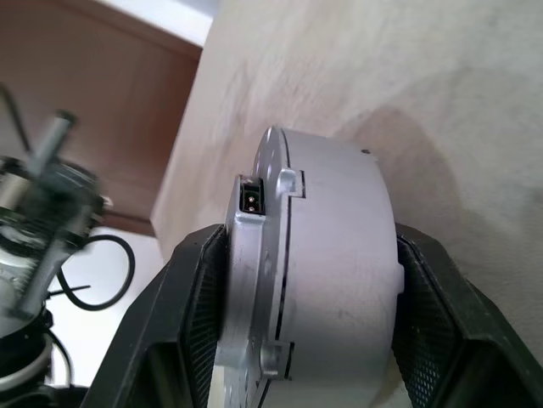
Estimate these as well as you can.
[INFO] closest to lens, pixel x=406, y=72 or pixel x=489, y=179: Pixel x=489, y=179
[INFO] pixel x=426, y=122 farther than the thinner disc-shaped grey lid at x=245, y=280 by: 26 millimeters
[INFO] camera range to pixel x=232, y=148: 295 millimeters
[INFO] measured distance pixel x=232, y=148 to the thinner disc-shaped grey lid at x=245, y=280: 228 millimeters
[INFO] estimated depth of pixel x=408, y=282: 74 millimeters
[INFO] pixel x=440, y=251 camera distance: 75 millimeters
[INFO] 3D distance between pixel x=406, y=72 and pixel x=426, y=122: 24 millimeters
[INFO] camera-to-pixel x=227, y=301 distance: 79 millimeters
